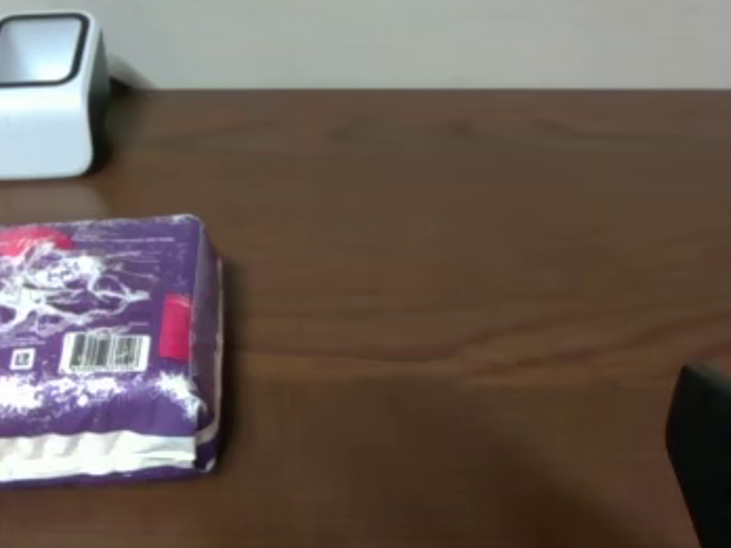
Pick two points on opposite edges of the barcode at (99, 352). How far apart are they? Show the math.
Actual size ≈ 3.1 cm
Edge pixels: (64, 352), (148, 352)
Apparent size = 148 - 64 = 84 px
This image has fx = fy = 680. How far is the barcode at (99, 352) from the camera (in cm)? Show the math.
Distance = focal length × actual size / apparent size = 680 × 3.1 / 84 = 25.1 cm
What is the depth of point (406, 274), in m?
0.382
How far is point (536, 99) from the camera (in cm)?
58.0
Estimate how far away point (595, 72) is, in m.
0.593
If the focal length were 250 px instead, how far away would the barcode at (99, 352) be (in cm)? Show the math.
Distance = focal length × actual size / apparent size = 250 × 3.1 / 84 = 9.2 cm
